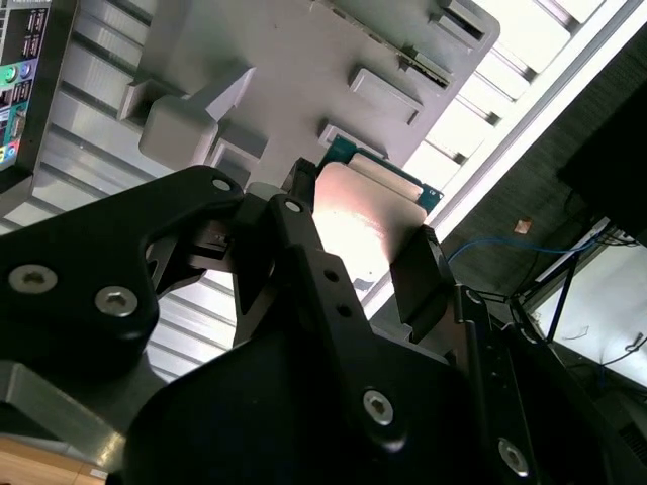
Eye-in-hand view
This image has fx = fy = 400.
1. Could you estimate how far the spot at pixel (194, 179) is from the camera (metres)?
0.106 metres.
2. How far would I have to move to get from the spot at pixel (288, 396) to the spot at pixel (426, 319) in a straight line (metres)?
0.073 metres.
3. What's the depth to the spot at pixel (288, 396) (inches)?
2.6 inches.
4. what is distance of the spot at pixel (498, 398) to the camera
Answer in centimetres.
8.0 centimetres.
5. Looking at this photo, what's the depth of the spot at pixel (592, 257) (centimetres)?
121.9 centimetres.
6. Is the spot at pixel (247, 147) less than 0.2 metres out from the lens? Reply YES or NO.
NO.
